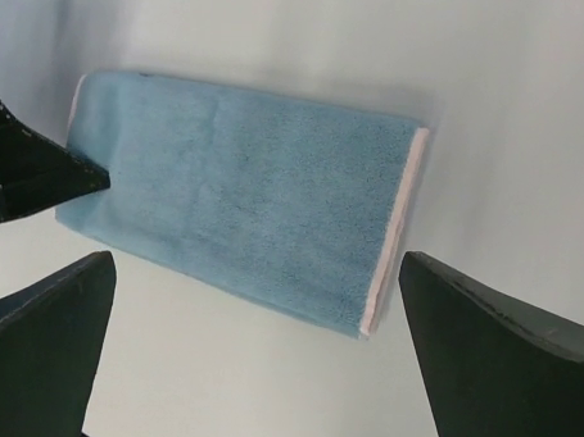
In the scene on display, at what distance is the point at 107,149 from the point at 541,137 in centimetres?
29.4

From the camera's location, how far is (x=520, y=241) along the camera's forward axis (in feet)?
0.938

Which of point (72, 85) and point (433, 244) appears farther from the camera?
point (72, 85)

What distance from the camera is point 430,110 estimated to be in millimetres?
300

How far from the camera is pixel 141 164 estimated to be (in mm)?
362

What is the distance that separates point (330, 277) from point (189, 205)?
11.3cm

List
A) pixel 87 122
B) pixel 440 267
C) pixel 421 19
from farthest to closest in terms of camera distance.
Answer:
pixel 87 122
pixel 421 19
pixel 440 267

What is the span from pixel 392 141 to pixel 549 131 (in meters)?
0.085

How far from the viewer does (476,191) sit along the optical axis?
0.293m

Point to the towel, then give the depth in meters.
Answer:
(239, 192), 0.338 meters

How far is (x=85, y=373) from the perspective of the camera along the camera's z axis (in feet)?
0.406

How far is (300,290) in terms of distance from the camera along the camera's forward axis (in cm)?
32.6

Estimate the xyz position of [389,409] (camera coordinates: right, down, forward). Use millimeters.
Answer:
(61, 119, 315)

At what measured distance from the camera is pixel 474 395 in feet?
0.345

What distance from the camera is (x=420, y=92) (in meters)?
0.302

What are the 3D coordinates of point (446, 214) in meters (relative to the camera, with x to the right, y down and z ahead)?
(0.091, -0.003, 0.300)

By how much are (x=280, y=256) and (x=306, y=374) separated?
8.1 cm

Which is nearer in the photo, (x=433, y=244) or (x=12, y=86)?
(x=433, y=244)
